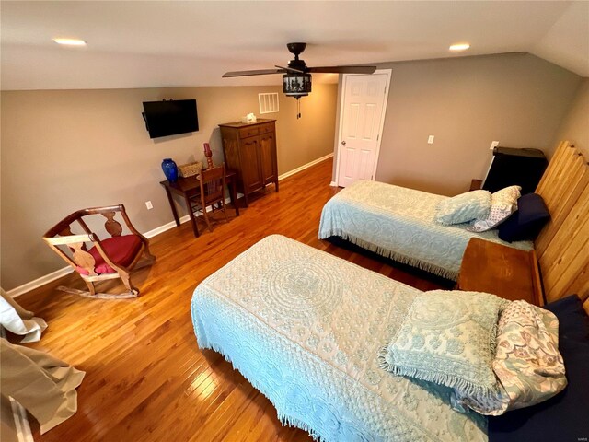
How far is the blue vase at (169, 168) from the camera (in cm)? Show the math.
Edge pixels: (167, 158), (173, 182)
True size ~ 31.9 cm
Size in the image = sqrt((173 - 167)**2 + (182 - 158)**2) = 25 px
Focal length ~ 240 px
Depth = focal length * true size / size in the image = 240 * 31.9 / 25 = 306.2 cm
